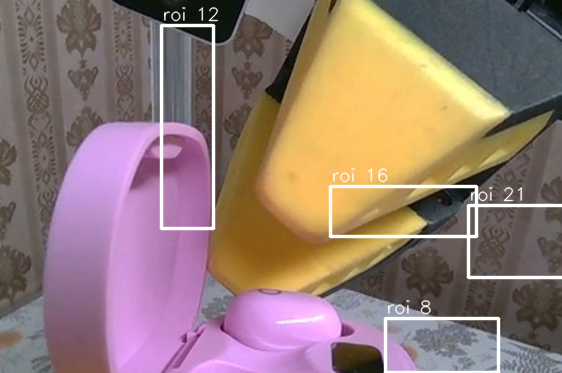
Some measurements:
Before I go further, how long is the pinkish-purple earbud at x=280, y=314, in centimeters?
about 2.0 centimeters
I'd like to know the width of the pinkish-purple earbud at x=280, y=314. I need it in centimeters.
about 1.0 centimeters
